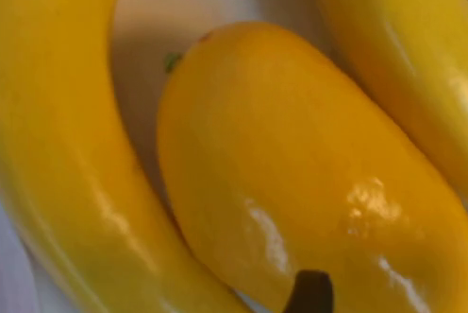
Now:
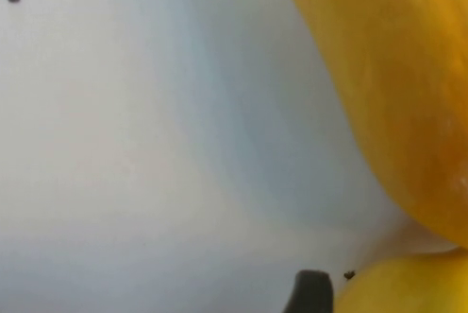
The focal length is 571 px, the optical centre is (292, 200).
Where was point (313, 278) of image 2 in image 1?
on the gripper
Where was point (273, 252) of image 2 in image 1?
out of view
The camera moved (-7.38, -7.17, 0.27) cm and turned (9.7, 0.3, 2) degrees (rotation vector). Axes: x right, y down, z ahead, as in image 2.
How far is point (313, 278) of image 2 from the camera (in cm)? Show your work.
In image 1: it moves with the camera, so can't triangulate
Estimated depth ≈ 11.1 cm
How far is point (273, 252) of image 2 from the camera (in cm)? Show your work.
In image 1: out of view, so can't triangulate
Estimated depth ≈ 16.9 cm
